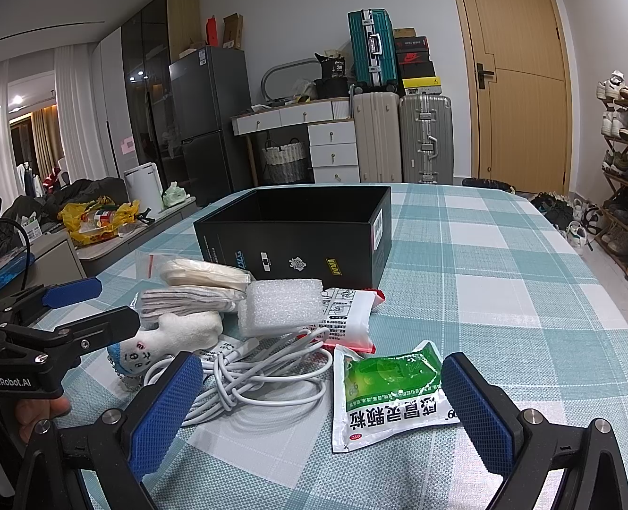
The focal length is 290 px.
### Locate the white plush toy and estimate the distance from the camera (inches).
(176, 330), 7.1 inches

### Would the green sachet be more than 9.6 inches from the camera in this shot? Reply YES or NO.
NO

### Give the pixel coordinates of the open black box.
(303, 235)

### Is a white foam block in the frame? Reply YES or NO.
YES

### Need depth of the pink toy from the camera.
The camera can't see the pink toy from here.

